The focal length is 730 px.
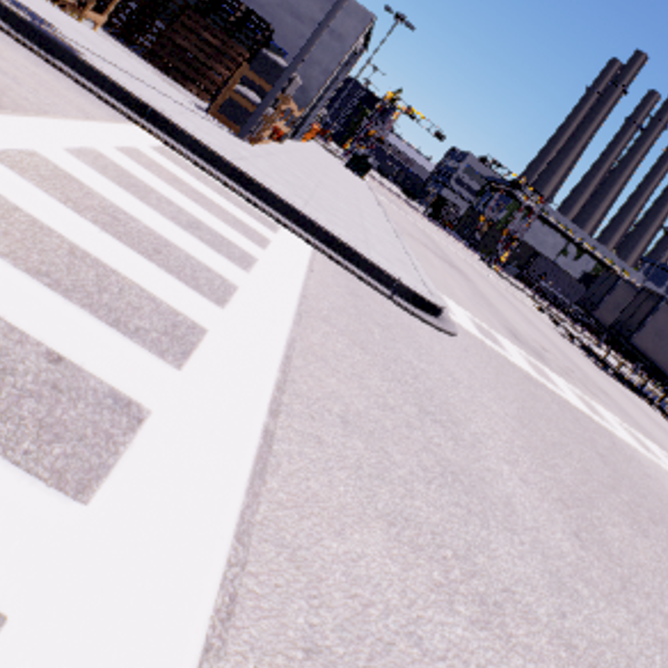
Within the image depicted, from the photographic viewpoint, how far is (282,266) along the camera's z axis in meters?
8.00

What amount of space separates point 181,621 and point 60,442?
2.66 ft

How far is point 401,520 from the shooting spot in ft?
13.7

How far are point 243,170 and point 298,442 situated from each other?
23.4ft

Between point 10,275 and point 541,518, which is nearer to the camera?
point 10,275

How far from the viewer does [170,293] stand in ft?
16.4

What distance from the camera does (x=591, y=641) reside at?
4334mm

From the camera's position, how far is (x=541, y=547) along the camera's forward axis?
17.1 ft

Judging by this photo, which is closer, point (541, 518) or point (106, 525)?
point (106, 525)

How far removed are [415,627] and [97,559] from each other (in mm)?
1417

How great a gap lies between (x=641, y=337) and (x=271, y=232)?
95.7ft

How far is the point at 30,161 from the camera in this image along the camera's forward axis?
5630mm

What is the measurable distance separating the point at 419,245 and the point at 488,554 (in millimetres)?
23165

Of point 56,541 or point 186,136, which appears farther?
point 186,136

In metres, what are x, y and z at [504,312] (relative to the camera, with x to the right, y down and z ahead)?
(5.91, -0.85, 24.69)

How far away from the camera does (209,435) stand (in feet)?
12.0

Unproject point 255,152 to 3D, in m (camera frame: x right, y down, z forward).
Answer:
(-1.49, -3.67, 14.46)

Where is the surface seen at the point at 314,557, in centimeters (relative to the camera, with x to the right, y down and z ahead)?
(-4, 88, 330)

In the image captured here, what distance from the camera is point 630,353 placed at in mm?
39525

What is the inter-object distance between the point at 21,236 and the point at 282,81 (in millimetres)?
11187

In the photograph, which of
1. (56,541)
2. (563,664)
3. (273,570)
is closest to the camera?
(56,541)

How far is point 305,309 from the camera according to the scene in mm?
6943

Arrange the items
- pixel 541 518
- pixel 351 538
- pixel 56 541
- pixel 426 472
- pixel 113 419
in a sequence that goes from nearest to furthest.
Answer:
pixel 56 541, pixel 113 419, pixel 351 538, pixel 426 472, pixel 541 518
